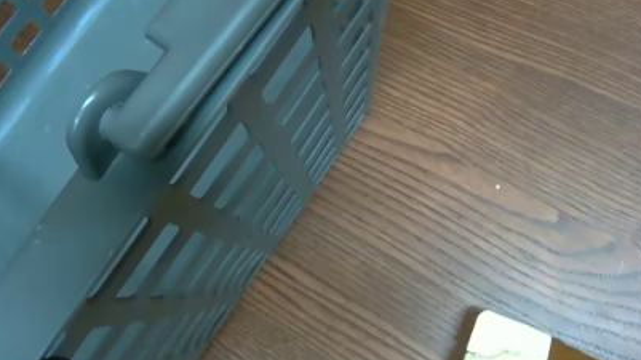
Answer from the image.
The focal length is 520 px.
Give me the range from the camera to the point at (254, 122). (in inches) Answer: 6.4 in
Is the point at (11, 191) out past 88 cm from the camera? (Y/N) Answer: N
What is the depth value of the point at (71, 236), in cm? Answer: 9.5 cm
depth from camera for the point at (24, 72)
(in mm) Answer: 391 mm
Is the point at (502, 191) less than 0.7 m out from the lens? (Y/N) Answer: Y
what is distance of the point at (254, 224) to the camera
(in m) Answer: 0.247 m
